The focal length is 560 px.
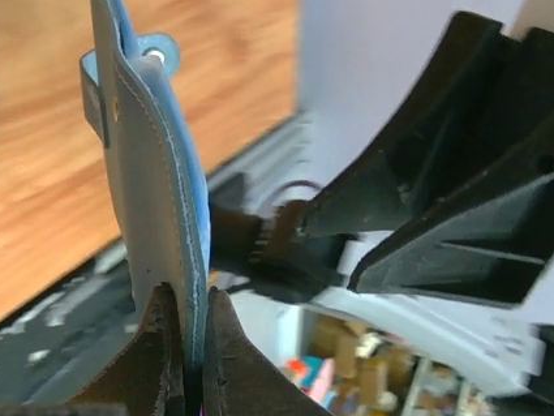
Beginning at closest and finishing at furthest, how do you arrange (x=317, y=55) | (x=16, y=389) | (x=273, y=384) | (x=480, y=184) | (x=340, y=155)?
(x=273, y=384), (x=480, y=184), (x=16, y=389), (x=317, y=55), (x=340, y=155)

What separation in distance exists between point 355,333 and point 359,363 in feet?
0.986

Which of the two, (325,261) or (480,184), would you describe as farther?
(325,261)

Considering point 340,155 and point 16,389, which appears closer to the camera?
point 16,389

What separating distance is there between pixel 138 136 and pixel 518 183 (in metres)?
0.153

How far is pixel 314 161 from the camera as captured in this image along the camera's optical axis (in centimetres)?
85.5

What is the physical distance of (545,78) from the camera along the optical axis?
0.244m

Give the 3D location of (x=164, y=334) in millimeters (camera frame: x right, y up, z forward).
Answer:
(-21, -24, 104)

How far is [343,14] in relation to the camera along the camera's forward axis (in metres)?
0.735

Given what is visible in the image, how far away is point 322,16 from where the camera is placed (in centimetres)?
74.5

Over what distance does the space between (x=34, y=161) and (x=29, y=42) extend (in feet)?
0.236

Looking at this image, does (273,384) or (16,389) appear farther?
(16,389)

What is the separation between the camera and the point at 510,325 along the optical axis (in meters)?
0.537

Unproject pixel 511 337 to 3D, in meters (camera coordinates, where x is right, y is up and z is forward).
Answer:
(0.208, -0.117, 0.530)

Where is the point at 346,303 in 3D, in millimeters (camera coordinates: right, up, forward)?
(59, -84, 506)

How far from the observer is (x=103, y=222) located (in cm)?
42.2

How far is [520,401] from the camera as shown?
516 millimetres

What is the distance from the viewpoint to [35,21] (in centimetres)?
32.2

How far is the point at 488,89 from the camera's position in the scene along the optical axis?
264mm

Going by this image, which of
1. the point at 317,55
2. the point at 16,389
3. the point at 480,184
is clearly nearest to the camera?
the point at 480,184

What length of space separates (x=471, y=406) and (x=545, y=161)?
481.1cm

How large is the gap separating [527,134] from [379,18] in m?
0.514

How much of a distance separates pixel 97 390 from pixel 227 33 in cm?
50.7
